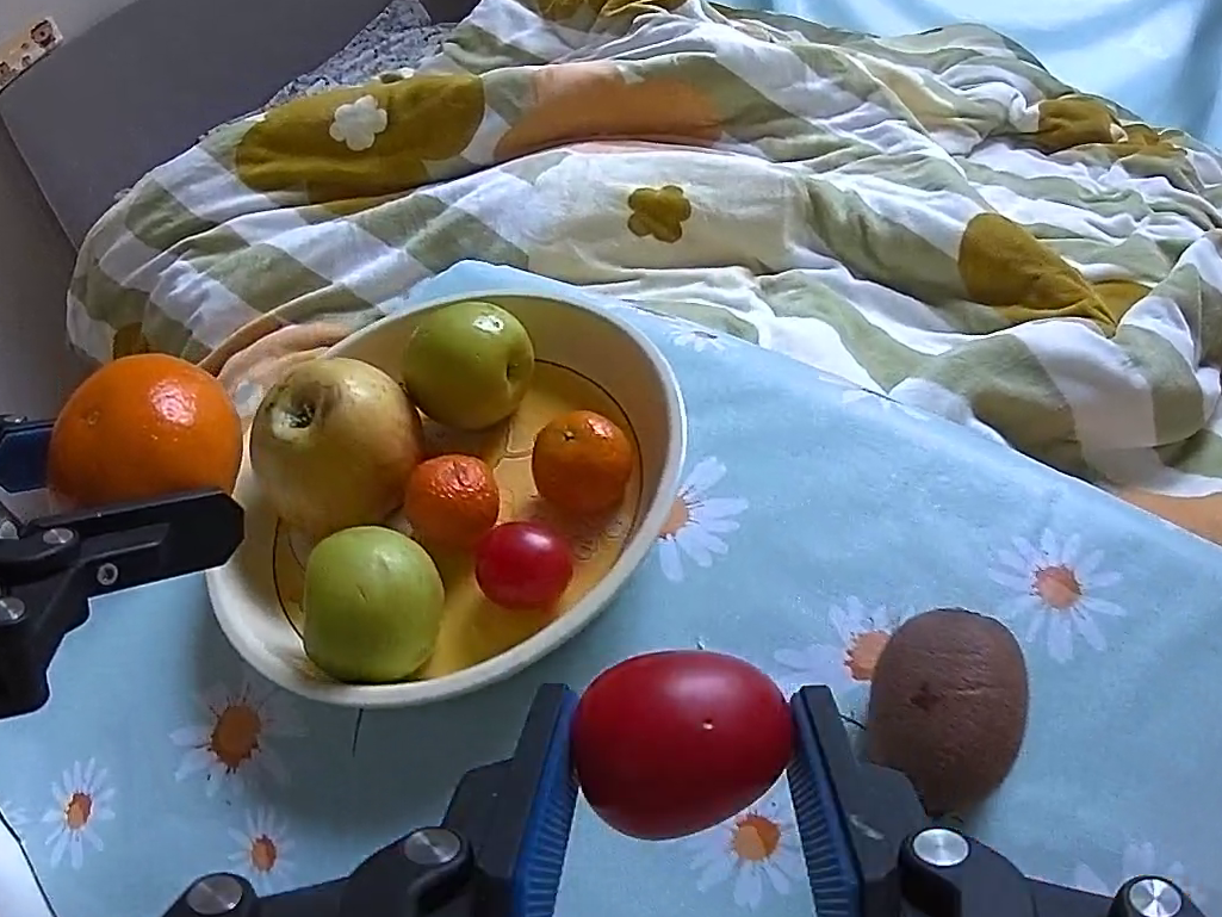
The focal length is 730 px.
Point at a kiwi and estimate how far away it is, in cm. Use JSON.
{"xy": [950, 676], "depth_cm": 19.4}
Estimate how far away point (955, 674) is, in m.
0.194
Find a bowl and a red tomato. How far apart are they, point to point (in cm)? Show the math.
Bowl: pixel (593, 358), depth: about 30.9 cm
Red tomato: pixel (678, 741), depth: about 10.5 cm
Gap in the image plane: about 11.0 cm
Depth gap = 30.9 - 10.5 = 20.4 cm
Total distance = sqrt(gap in the image plane^2 + depth gap^2) = sqrt(11.0^2 + 20.4^2) = 23.2 cm
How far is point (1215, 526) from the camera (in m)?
0.415
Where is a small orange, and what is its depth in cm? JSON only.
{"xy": [149, 428], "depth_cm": 13.3}
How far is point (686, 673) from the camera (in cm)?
11.2
